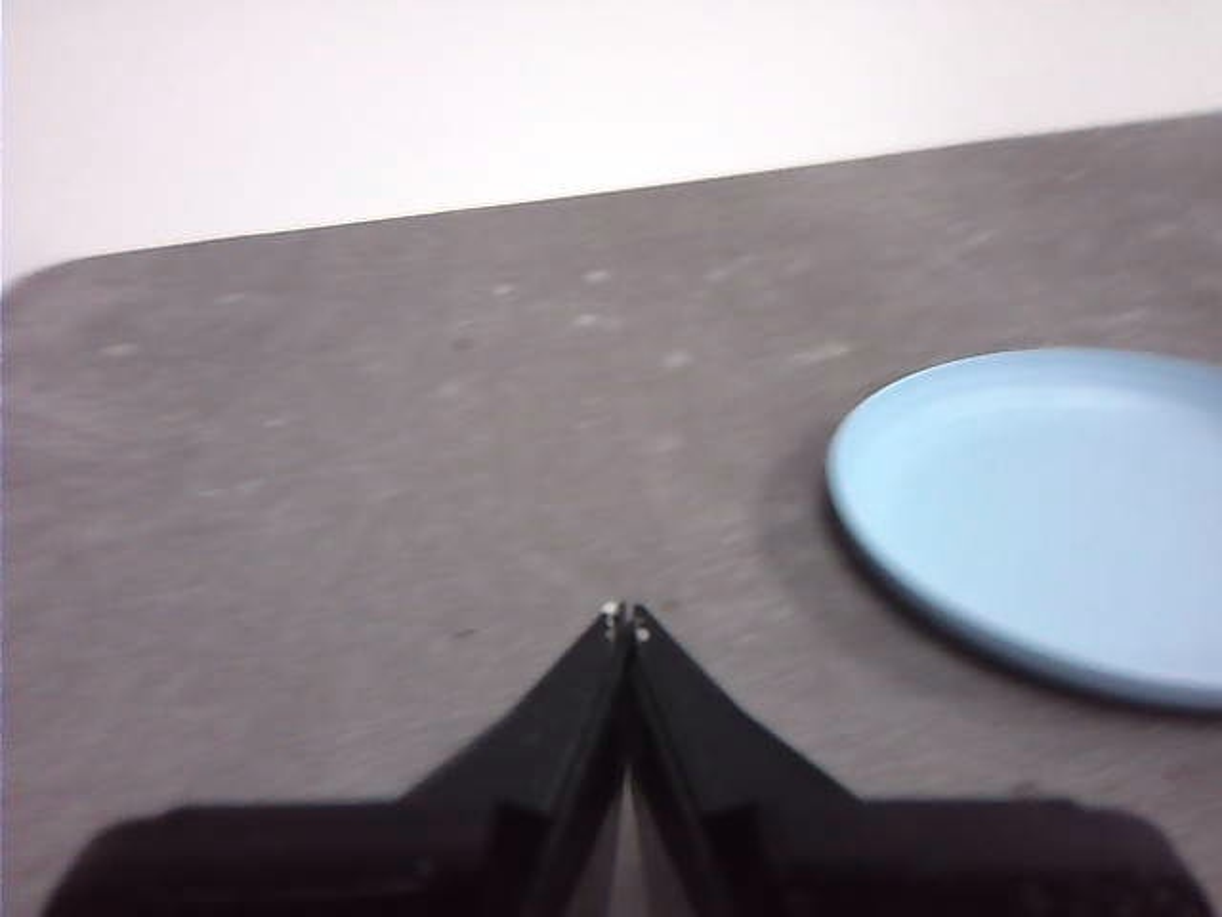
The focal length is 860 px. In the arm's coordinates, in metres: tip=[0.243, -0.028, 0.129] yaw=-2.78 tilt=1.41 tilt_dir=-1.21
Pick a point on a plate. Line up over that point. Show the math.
Plate: at (1043, 514)
Where the gripper would land: below the picture
Offset right in the picture ≈ 0.153 m
Offset up in the picture ≈ 0.183 m
Picture right, in the arm's axes = (cos(yaw), sin(yaw)) = (cos(-2.78), sin(-2.78)) = (-0.935, -0.354)
Picture up, in the arm's axes = (-sin(yaw), cos(yaw)) = (0.354, -0.935)
Move = offset right * picture right + offset up * picture up = 0.153 * (-0.935, -0.354) + 0.183 * (0.354, -0.935) = (-0.078, -0.225) m
Target = tip + move = (0.243, -0.028) + (-0.078, -0.225) = (0.165, -0.253) m
Distance to move = sqrt((-0.078)^2 + (-0.225)^2) = 0.238 m
Lined up before moving (within 0.02 m)? 0.238 >= 0.02, so no
